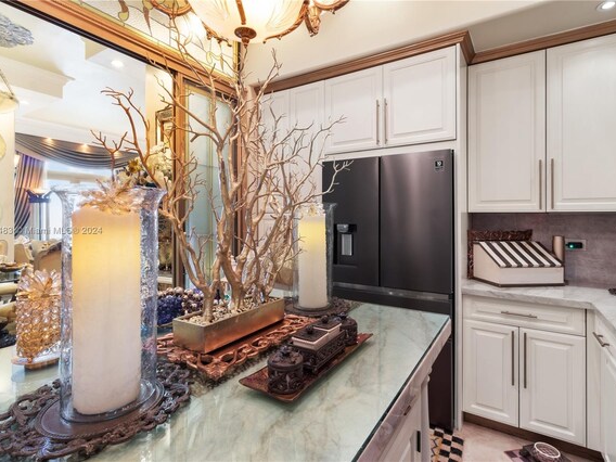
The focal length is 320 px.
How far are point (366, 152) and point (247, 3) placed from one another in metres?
1.38

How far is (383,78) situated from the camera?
2266mm

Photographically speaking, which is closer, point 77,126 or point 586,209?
point 77,126

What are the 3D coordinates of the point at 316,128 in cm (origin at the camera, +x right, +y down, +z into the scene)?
(7, -82, 257)

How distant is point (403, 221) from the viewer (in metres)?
2.09

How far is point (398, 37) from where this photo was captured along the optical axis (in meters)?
2.16

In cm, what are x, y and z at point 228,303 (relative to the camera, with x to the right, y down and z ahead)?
(-24, 22, 98)

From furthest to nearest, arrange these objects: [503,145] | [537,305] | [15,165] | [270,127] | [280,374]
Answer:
1. [270,127]
2. [503,145]
3. [537,305]
4. [15,165]
5. [280,374]

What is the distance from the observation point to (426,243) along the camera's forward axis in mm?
2016

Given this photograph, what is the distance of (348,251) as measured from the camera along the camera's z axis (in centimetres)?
231

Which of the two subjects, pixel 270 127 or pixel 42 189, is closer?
pixel 42 189

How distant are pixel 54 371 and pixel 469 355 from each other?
2104 millimetres

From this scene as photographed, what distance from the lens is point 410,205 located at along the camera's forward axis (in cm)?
206

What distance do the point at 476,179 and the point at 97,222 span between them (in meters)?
2.32

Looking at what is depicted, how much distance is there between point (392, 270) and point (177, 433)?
177cm

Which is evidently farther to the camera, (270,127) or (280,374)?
(270,127)

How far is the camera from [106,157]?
1670 mm

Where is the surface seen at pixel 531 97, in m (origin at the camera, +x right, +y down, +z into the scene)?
(1.47, -0.88, 2.09)

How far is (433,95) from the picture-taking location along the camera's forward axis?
2.07 metres

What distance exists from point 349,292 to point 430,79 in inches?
59.9

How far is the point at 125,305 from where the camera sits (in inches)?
23.0

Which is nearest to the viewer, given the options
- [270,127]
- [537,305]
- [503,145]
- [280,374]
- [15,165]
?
[280,374]

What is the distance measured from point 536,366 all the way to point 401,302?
0.81 meters
